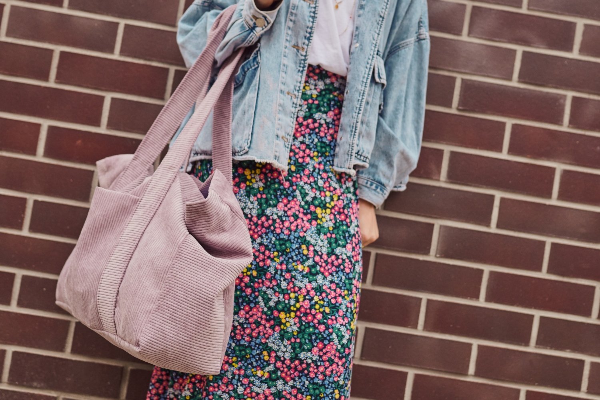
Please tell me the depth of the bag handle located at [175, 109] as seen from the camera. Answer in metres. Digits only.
1.45
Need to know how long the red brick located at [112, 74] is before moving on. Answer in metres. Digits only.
0.24
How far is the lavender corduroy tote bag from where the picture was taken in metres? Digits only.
1.29
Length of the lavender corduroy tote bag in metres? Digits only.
0.61
